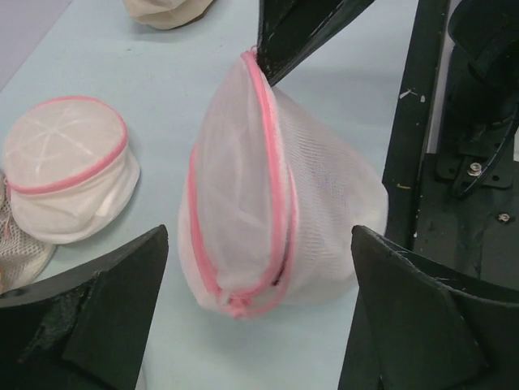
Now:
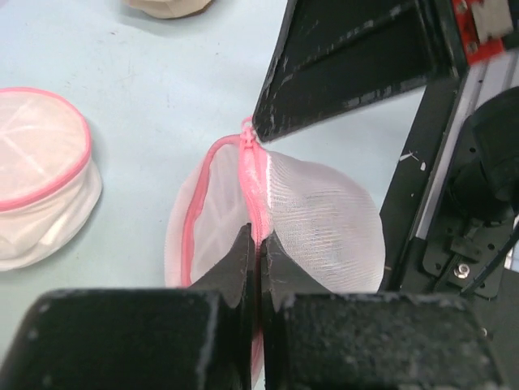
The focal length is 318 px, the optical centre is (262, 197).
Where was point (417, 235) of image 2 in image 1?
[427, 151]
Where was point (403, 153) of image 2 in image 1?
[402, 92]
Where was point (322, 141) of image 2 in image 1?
[327, 95]
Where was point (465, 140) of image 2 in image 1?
[456, 68]
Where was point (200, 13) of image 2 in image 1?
[200, 18]
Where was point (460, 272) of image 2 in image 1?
[473, 170]
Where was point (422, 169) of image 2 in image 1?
[422, 101]
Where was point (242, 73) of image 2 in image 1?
hidden
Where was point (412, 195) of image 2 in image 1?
[417, 124]
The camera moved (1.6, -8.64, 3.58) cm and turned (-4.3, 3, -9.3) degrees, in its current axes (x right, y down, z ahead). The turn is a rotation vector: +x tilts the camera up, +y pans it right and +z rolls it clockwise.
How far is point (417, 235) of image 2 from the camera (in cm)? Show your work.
Same point in image 1: (427, 151)
Lens distortion: small
With the camera's turn undone = (427, 151) rotated by (4.3, -3, 9.3) degrees = (415, 154)
Disparity in y = 154 - 235 = -81 px
Pixels from centre = 154 - 197 = -43 px
Depth = (focal length * move down - pixels from centre * move ahead) / disparity = (318 * (-8.64) - (-43) * 3.58) / (-81) = (-2747.52 - (-153.94)) / (-81) = -2593.58 / (-81) = 32.0 cm
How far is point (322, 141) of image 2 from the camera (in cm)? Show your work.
Same point in image 1: (327, 95)
Lens distortion: small
With the camera's turn undone = (327, 95) rotated by (4.3, -3, 9.3) degrees = (329, 80)
Disparity in y = 80 - 141 = -61 px
Pixels from centre = 80 - 197 = -117 px
Depth = (focal length * move down - pixels from centre * move ahead) / disparity = (318 * (-8.64) - (-117) * 3.58) / (-61) = (-2747.52 - (-418.86)) / (-61) = -2328.66 / (-61) = 38.2 cm
